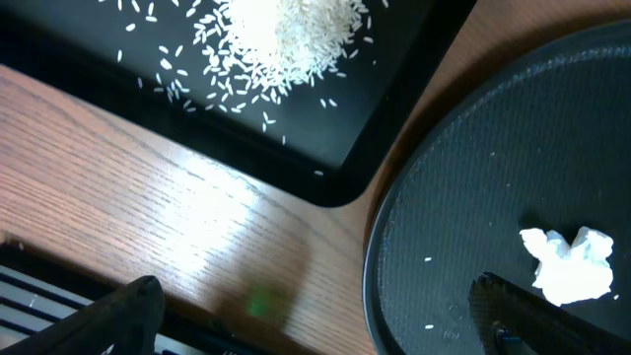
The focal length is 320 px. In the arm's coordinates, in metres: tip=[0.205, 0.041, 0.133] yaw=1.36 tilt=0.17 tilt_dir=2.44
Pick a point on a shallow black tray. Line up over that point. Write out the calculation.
Shallow black tray: at (64, 35)
Going straight down, the gripper lands at: (300, 166)
Gap right in the image ~ -0.145 m
Gap up in the image ~ 0.085 m
Image right, in the arm's axes = (cos(yaw), sin(yaw)) = (cos(1.36), sin(1.36)) = (0.209, 0.978)
Image up, in the arm's axes = (-sin(yaw), cos(yaw)) = (-0.978, 0.209)
Move = gap right * image right + gap up * image up = -0.145 * (0.209, 0.978) + 0.085 * (-0.978, 0.209) = (-0.113, -0.124) m
Target = tip + move = (0.205, 0.041) + (-0.113, -0.124) = (0.092, -0.083) m
Length of the move = sqrt((-0.113)**2 + (-0.124)**2) = 0.168 m
Lined up already (within 0.02 m)? 0.168 >= 0.02, so no
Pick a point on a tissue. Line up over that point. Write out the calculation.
Tissue: at (573, 274)
Going straight down, the gripper lands at: (300, 166)
Gap right in the image ~ 0.213 m
Gap up in the image ~ -0.085 m
Image right, in the arm's axes = (cos(yaw), sin(yaw)) = (cos(1.36), sin(1.36)) = (0.209, 0.978)
Image up, in the arm's axes = (-sin(yaw), cos(yaw)) = (-0.978, 0.209)
Move = gap right * image right + gap up * image up = 0.213 * (0.209, 0.978) + (-0.085) * (-0.978, 0.209) = (0.128, 0.191) m
Target = tip + move = (0.205, 0.041) + (0.128, 0.191) = (0.333, 0.232) m
Length of the move = sqrt(0.128**2 + 0.191**2) = 0.230 m
Lined up already (within 0.02 m)? 0.230 >= 0.02, so no
